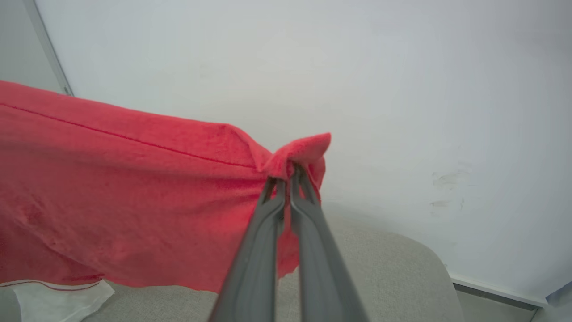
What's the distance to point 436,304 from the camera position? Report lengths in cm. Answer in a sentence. The depth is 40.7 cm.
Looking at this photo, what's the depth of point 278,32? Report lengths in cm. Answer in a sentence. The camera is 52.5 cm from point 278,32.
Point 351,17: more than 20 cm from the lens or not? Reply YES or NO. YES
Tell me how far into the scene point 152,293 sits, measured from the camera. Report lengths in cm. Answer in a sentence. The depth is 36.6 cm.
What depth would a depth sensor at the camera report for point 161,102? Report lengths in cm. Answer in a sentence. The depth is 73.8 cm.
